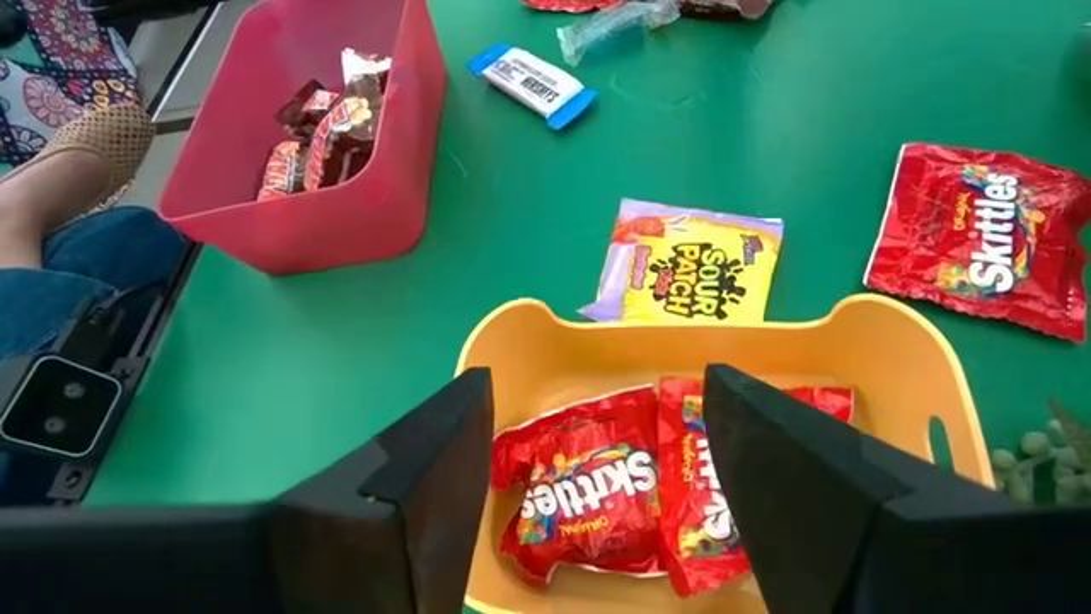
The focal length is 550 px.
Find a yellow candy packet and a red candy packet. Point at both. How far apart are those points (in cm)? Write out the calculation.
Yellow candy packet: at (691, 256), depth ≈ 25.3 cm
Red candy packet: at (979, 253), depth ≈ 21.9 cm
Difference in the image plane ≈ 10.7 cm
Depth difference = 25.3 - 21.9 = 3.4 cm
Total distance = √(difference in the image plane² + depth difference²) = √(10.7² + 3.4²) = 11.2 cm
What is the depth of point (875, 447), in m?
0.069
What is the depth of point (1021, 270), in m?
0.212
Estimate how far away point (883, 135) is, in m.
0.267
